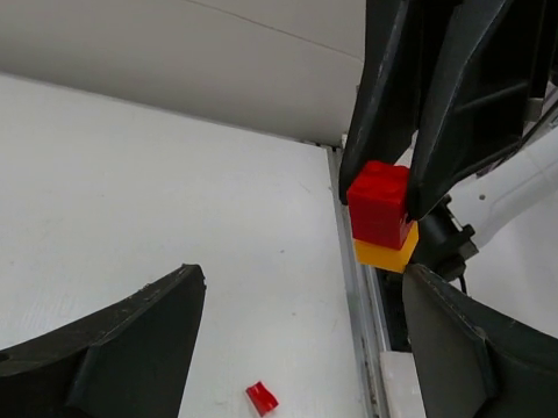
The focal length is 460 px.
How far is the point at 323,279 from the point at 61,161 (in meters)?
0.353

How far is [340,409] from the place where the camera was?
1.550ft

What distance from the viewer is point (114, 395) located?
0.288 ft

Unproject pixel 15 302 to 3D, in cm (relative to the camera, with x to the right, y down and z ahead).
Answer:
(-25.0, 9.0, 45.0)

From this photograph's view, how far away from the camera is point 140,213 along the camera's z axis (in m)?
0.560

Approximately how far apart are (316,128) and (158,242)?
0.362 metres

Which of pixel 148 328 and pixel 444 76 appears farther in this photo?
pixel 444 76

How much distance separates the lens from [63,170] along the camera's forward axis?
1.862 ft

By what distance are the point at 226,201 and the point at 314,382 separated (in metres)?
0.260

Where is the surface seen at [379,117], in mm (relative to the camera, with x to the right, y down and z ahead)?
(32, -29, 142)

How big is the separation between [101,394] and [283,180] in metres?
0.596

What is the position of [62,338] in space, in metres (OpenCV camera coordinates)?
(-0.042, 0.025, 0.090)

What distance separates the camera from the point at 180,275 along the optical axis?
0.133 m

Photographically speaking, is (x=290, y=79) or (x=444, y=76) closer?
(x=444, y=76)

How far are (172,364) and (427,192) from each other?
84 mm

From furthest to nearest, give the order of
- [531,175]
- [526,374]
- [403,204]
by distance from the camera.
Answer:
1. [531,175]
2. [403,204]
3. [526,374]

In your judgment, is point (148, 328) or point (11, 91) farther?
point (11, 91)

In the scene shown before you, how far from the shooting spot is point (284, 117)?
30.15 inches

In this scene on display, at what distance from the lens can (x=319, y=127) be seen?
30.76 inches

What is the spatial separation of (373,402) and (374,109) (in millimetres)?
434

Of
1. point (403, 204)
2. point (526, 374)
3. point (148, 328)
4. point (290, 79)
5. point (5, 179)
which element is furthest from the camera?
point (290, 79)

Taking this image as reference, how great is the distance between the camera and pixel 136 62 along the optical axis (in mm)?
682

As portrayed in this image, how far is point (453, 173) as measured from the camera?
14.5 cm
